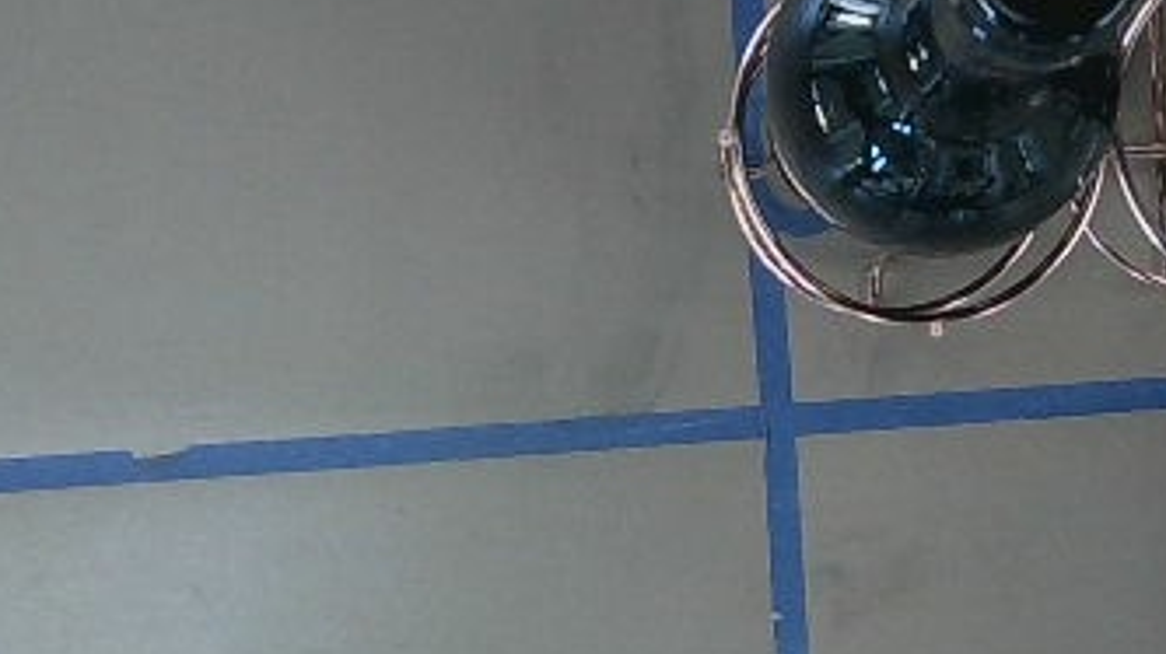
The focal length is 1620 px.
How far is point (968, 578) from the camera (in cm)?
48.4
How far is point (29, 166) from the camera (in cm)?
46.9
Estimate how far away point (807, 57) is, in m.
0.321
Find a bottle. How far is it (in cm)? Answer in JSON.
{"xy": [950, 40], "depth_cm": 25.1}
